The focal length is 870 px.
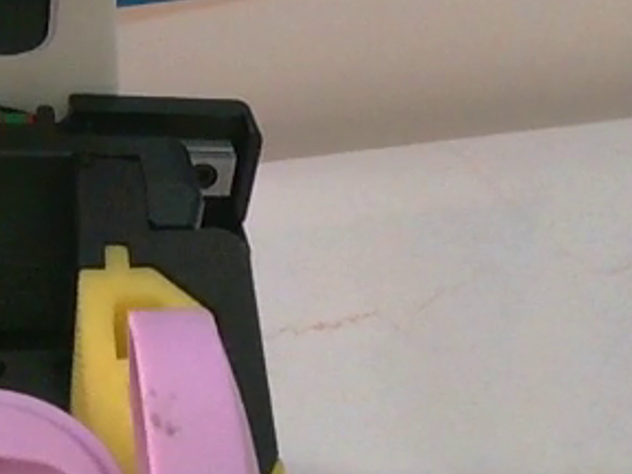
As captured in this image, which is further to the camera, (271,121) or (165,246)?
(271,121)

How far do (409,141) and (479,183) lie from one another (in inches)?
5.06

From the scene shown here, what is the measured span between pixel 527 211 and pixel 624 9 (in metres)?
0.227

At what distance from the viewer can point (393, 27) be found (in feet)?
2.419

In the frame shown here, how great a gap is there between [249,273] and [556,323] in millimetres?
481

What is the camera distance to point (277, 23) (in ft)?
2.338

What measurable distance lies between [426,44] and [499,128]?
0.393 ft

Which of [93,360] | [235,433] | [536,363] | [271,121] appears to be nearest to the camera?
[235,433]

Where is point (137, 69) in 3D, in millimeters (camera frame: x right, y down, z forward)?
(-150, -141, 713)

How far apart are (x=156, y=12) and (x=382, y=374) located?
1.133 feet

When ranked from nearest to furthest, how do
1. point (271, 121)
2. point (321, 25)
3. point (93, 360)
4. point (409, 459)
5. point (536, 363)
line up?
1. point (93, 360)
2. point (409, 459)
3. point (536, 363)
4. point (321, 25)
5. point (271, 121)

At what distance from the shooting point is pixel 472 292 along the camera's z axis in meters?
0.604

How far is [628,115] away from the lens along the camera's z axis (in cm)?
84.1

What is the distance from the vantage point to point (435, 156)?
730 mm

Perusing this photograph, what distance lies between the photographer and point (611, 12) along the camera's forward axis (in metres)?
0.769

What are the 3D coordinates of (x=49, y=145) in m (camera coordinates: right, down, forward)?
(-0.043, -0.015, 0.135)

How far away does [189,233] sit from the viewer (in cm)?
13.2

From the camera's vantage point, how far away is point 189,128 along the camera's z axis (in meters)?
0.153

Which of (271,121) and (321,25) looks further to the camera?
(271,121)

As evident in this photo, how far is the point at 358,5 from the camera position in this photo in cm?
71.8

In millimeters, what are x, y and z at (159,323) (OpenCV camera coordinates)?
(-15, 8, 83)

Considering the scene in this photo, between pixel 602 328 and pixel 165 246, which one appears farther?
pixel 602 328

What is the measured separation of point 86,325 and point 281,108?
0.658m
